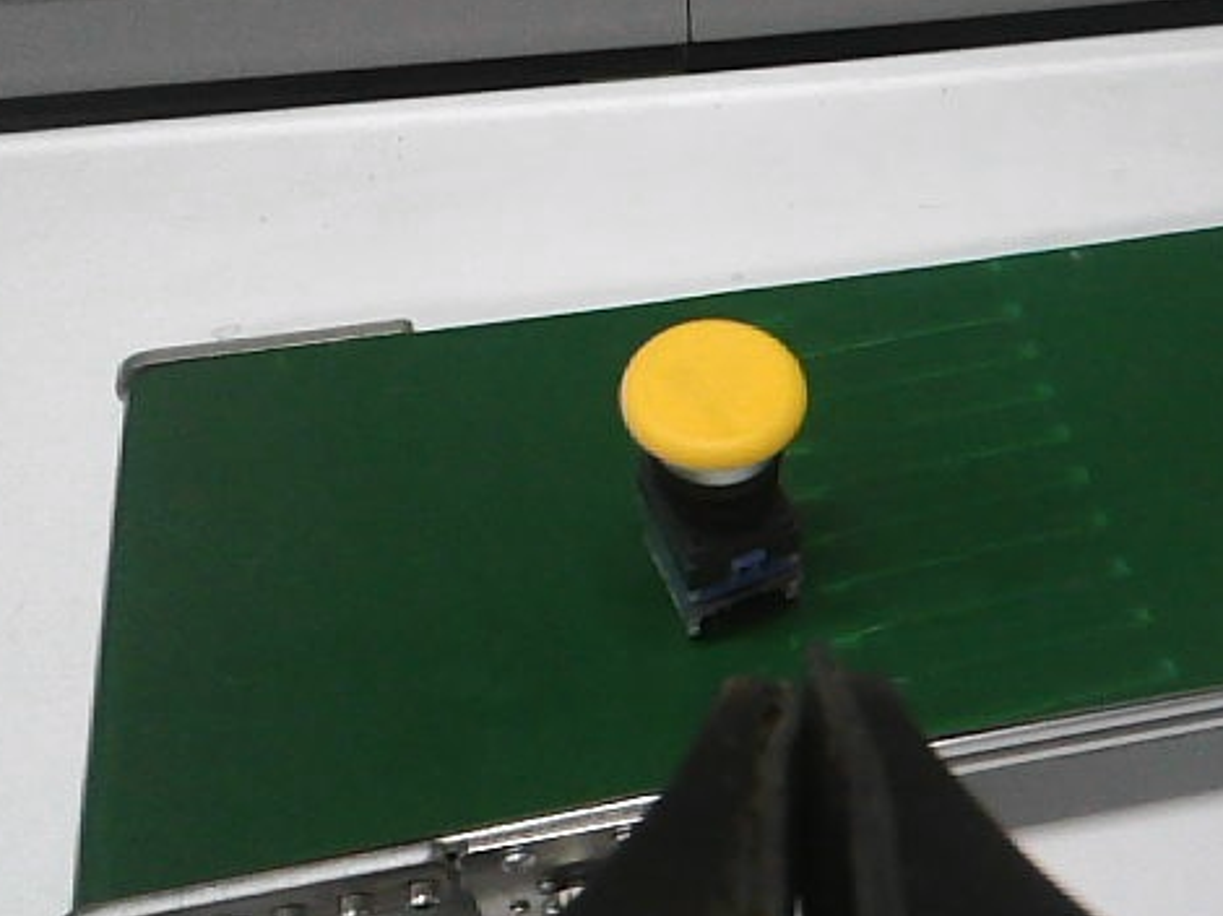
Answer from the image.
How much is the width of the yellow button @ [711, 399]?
3.6cm
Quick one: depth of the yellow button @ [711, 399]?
25.2cm
